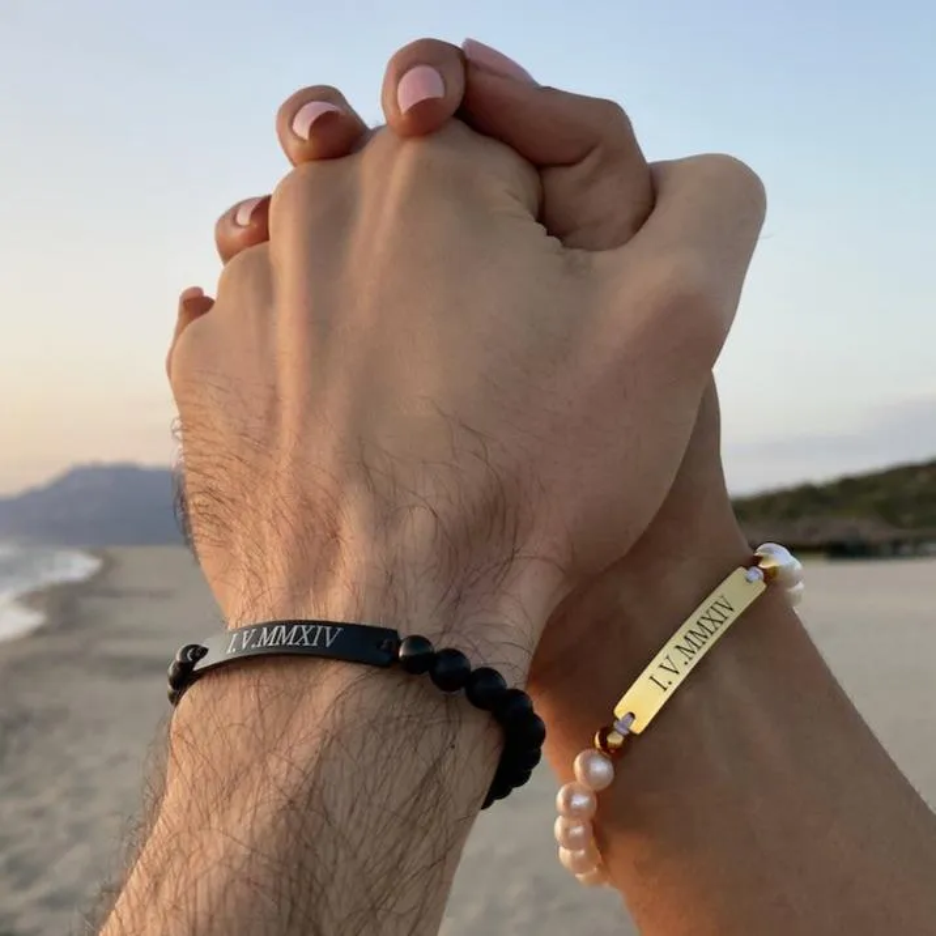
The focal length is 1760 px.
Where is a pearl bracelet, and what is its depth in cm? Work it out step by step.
Location: (654, 700)
Edge pixels: (560, 859), (774, 543)
Apparent size = √((774 - 560)² + (859 - 543)²) = 382 px
True size ≈ 7.8 cm
Depth = focal length × true size / apparent size = 1760 × 7.8 / 382 = 35.9 cm
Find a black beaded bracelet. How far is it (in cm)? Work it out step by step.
Location: (383, 655)
Edge pixels: (182, 647), (545, 726)
Apparent size = √((545 - 182)² + (726 - 647)²) = 371 px
True size ≈ 6.5 cm
Depth = focal length × true size / apparent size = 1760 × 6.5 / 371 = 30.8 cm
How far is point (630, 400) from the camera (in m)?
0.340
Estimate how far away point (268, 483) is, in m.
0.348
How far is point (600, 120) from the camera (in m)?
0.402
